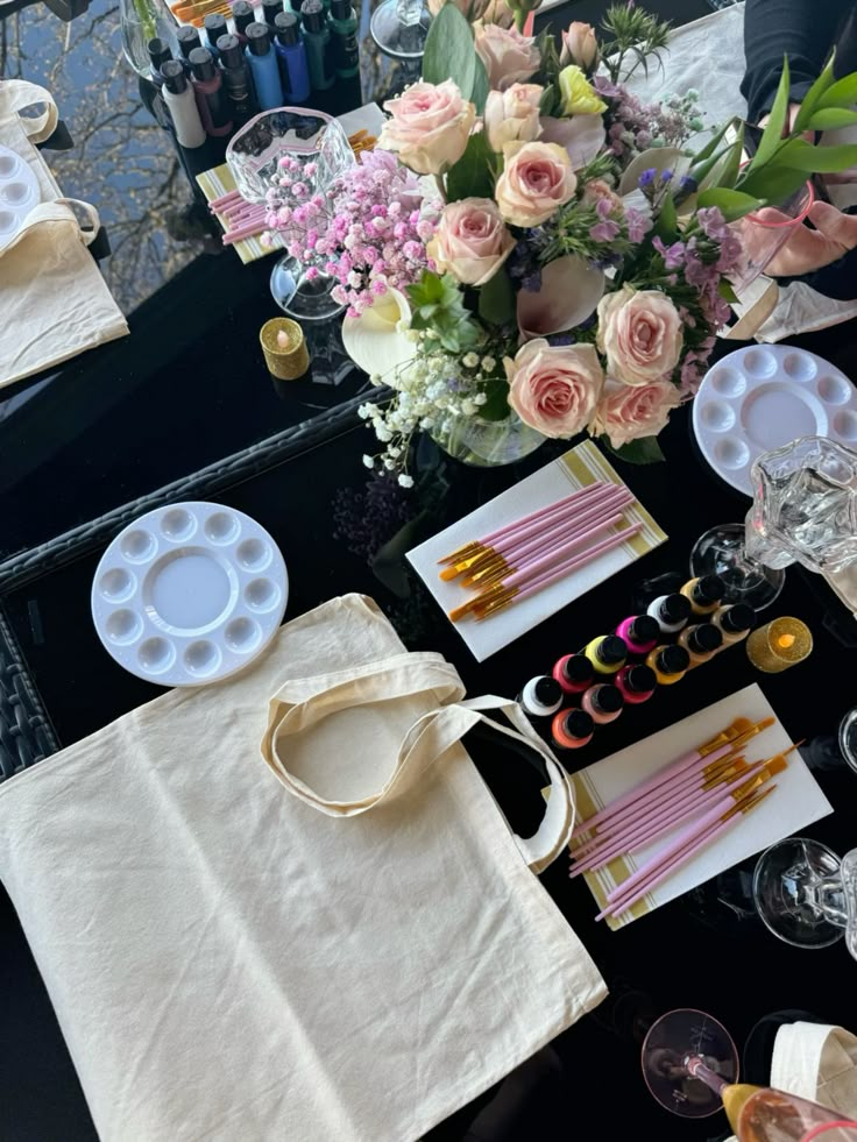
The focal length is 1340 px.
Query: Depth of the wine glass located at [317, 177] from the viewer, in cm? A rough figure will do.
Result: 117 cm
Query: What is the depth value of the glass candle holder located at [779, 645], in cm? A rough figure will do.
Result: 110 cm
Query: how far away is the glass vase located at [487, 440] from the wine glass located at [317, 177]
I need it in cm. A rough figure will do.
Result: 28 cm
Query: How far away does the round white paint palette located at [190, 593] sit from the point where this was shot, in cm? A rough figure will do.
Result: 109 cm
Query: What depth would a depth sensor at the camera report for the glass vase, in cm? A rough figure will do.
Result: 112 cm
Query: Tell me how far into the scene the white paper napkin located at [512, 510] sits, measured from the camera. I need it in cm. A rough figure will do.
Result: 112 cm
Query: When you look at this picture and think about how far things are from the camera, which would you say is nearer, the surface at [227, 921] or the surface at [719, 559]?
Result: The surface at [227, 921]
Query: Which has more distance from the camera: the surface at [408, 126] or the surface at [457, 537]?
Result: The surface at [457, 537]
